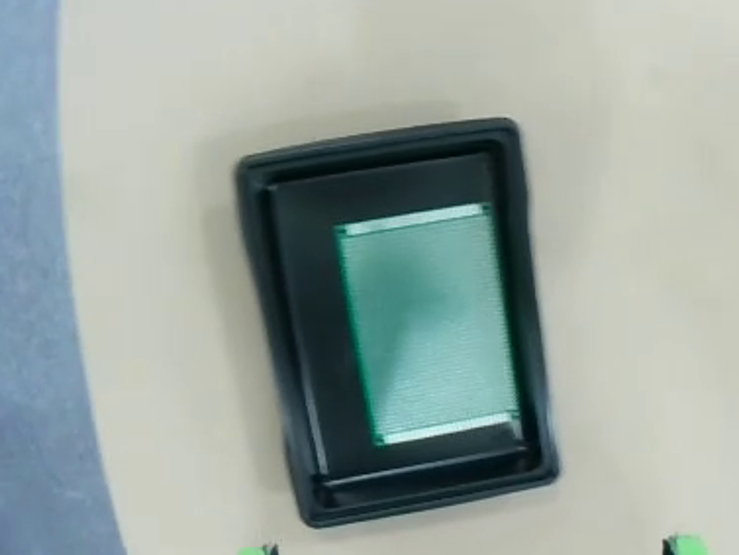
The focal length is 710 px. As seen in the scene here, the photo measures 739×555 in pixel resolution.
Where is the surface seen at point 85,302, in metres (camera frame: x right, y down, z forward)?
(-0.156, 0.011, 0.366)

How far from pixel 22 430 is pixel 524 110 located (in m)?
1.29

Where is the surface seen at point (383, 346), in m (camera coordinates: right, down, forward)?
(0.007, 0.036, 0.369)

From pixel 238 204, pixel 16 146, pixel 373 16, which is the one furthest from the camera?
pixel 16 146

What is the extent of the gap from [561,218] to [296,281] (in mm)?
143

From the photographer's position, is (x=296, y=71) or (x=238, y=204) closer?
(x=238, y=204)

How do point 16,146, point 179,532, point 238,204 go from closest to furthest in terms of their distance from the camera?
1. point 238,204
2. point 179,532
3. point 16,146

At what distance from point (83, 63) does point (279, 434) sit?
228 mm

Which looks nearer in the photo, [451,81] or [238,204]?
[238,204]

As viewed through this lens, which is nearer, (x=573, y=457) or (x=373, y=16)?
(x=373, y=16)

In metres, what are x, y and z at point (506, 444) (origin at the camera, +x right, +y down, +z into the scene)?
(0.074, 0.091, 0.375)

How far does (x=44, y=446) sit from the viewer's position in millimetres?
1306

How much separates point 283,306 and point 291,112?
99mm

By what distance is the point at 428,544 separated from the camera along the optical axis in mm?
383

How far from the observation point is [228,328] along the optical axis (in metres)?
0.37

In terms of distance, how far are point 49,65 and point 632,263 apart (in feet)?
4.00

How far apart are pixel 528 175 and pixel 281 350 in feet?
0.51

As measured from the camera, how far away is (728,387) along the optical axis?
0.38m

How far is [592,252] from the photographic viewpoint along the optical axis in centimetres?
36.8

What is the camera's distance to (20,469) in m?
1.31

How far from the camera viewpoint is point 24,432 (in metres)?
1.30

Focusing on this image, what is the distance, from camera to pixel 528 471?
0.35 metres

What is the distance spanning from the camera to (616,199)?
0.37 m
